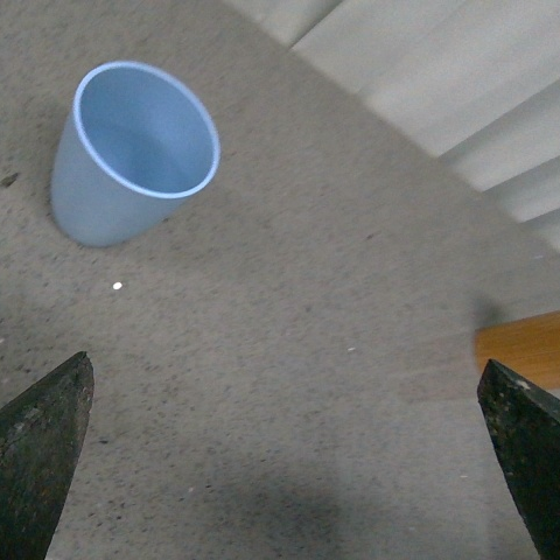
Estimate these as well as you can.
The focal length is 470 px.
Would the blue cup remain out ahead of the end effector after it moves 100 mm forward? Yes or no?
yes
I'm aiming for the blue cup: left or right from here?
left
